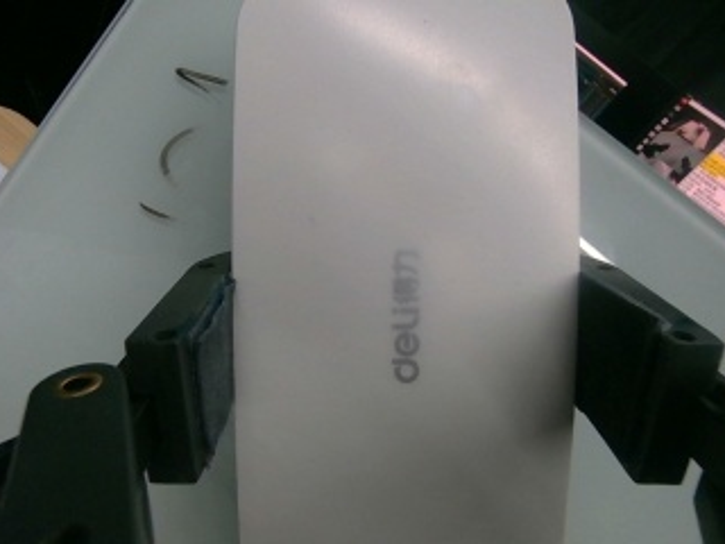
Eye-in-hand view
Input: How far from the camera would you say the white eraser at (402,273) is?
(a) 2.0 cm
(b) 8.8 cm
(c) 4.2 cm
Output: (b) 8.8 cm
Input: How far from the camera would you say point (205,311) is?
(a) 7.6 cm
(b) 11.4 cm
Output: (a) 7.6 cm
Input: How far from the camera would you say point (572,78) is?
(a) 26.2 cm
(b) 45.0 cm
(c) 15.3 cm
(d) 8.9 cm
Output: (d) 8.9 cm
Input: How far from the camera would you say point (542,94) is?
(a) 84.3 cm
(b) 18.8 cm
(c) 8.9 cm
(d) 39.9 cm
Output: (c) 8.9 cm
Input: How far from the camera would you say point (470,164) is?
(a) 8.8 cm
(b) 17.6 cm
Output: (a) 8.8 cm
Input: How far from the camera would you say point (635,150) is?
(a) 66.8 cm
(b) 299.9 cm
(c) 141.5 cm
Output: (c) 141.5 cm
